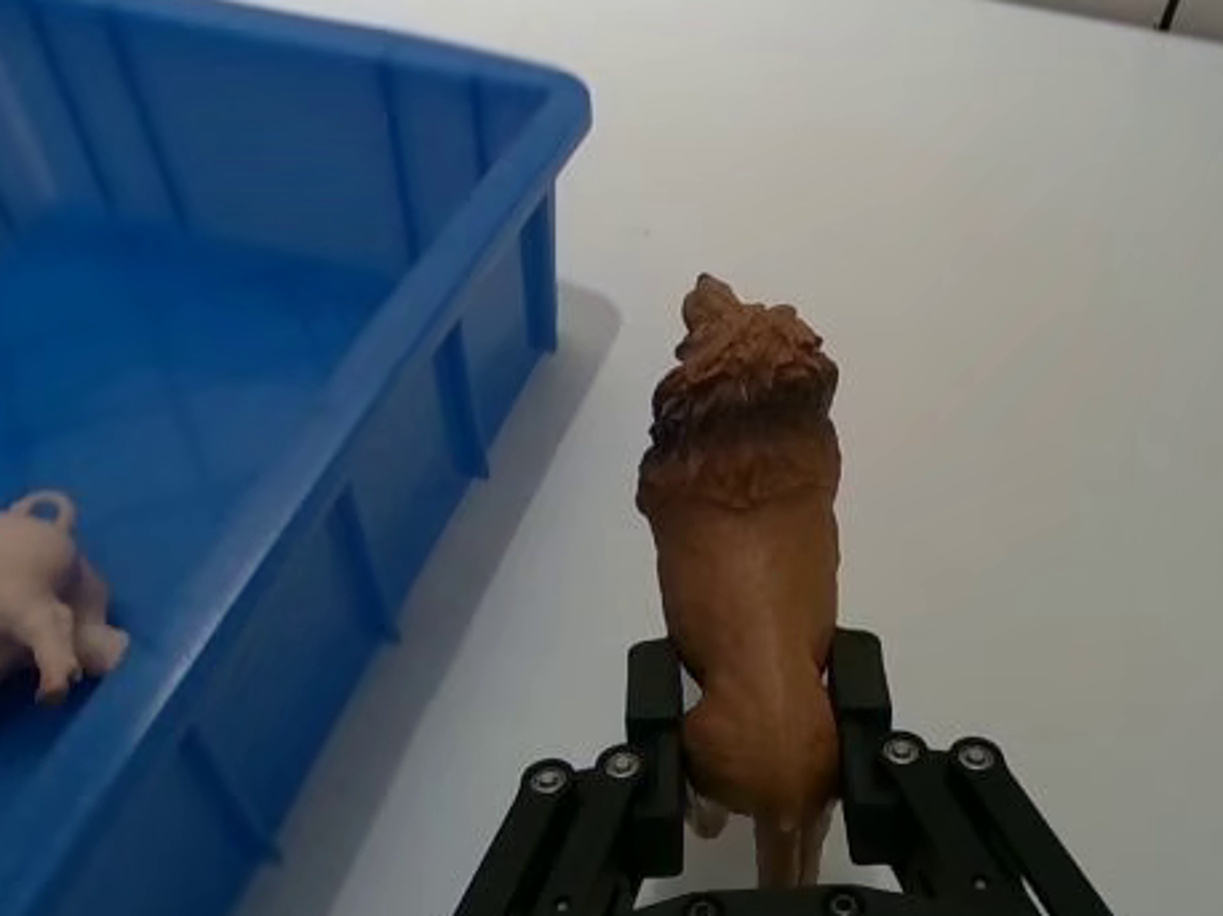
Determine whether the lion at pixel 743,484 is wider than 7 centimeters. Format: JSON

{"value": false}

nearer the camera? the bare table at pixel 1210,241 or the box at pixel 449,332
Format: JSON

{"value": "box"}

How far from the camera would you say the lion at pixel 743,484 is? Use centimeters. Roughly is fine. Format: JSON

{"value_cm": 17}

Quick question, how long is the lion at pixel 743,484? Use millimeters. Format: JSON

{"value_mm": 79}

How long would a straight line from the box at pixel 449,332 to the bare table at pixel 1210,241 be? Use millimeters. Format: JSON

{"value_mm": 258}

